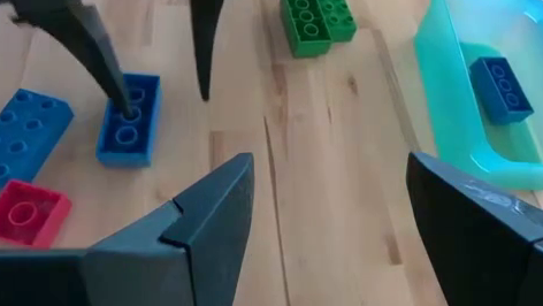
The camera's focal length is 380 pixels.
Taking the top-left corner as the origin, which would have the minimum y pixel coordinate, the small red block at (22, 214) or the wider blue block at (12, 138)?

the wider blue block

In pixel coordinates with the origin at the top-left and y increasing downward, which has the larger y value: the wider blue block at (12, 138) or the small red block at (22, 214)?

the small red block

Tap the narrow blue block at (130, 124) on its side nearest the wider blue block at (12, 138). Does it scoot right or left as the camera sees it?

right

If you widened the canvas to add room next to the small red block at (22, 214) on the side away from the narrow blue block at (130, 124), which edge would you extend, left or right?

left

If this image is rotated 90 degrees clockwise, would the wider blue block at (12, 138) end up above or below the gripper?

above

